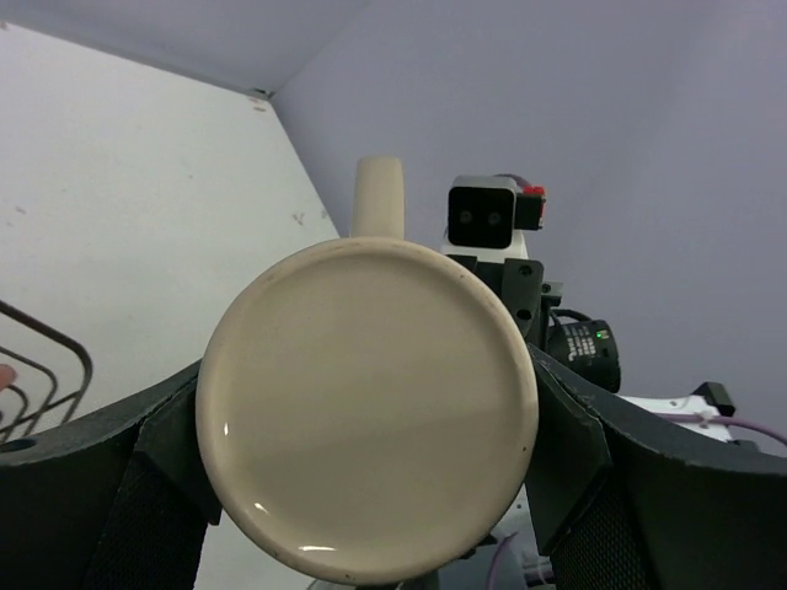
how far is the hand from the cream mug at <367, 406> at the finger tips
2.0 inches.
